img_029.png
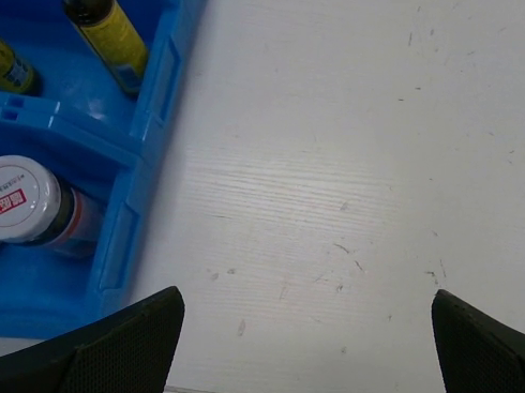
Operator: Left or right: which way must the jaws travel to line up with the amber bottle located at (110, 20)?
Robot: left
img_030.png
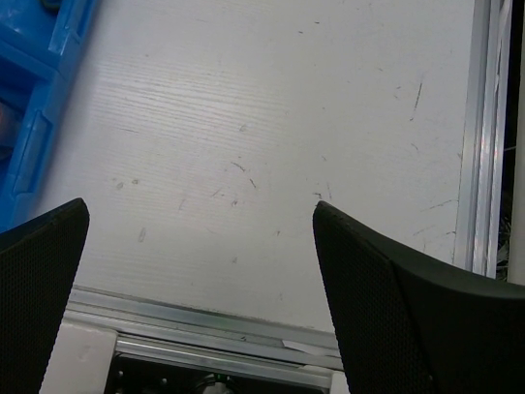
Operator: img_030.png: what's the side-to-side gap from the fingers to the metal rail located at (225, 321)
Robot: right by 0.016m
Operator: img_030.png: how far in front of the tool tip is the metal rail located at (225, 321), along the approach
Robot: about 0.031m
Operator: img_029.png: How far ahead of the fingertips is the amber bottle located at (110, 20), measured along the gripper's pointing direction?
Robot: about 0.250m
